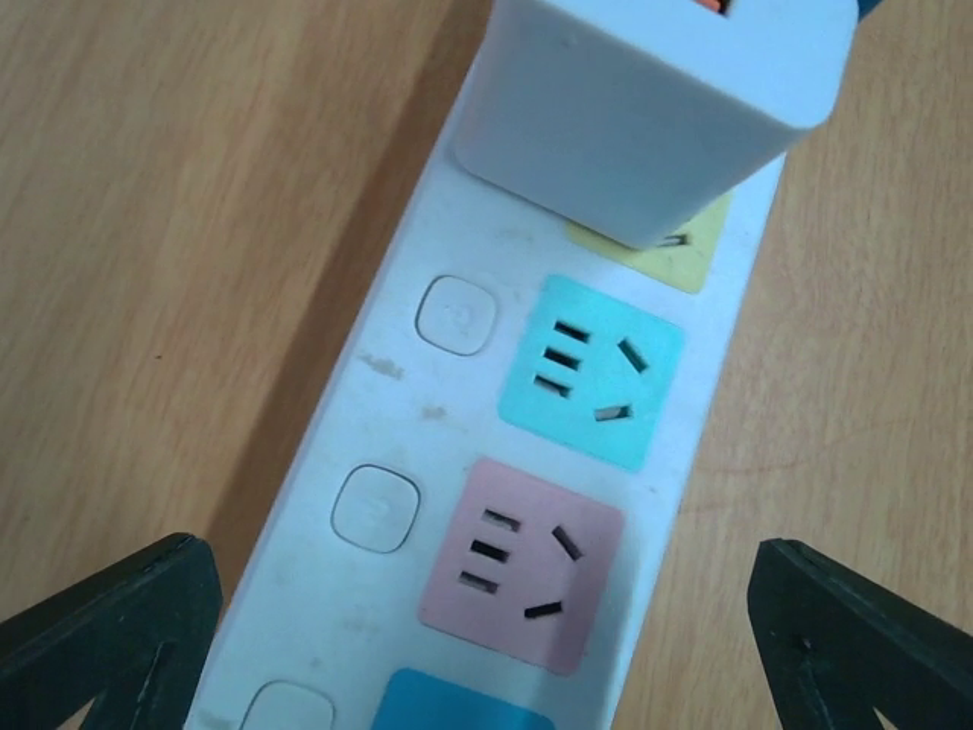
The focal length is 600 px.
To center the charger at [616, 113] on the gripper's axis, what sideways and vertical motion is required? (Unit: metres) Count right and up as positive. +0.020, +0.066
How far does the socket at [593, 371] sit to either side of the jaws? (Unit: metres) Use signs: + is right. +0.022
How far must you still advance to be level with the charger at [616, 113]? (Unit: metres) 0.029
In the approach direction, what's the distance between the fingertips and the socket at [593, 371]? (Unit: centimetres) 4.1
